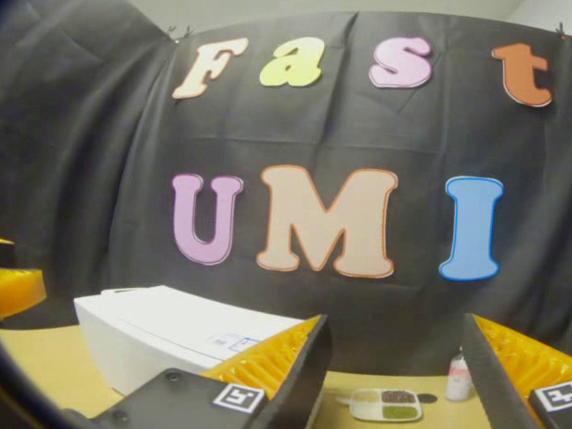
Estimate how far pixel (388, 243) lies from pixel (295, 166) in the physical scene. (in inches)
13.8 inches.
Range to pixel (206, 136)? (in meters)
0.941 meters.
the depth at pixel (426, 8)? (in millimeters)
1297 millimeters.
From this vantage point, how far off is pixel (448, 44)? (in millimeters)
704 millimeters.
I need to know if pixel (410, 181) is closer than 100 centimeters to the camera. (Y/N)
Y.
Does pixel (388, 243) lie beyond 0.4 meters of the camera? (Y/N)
Y.
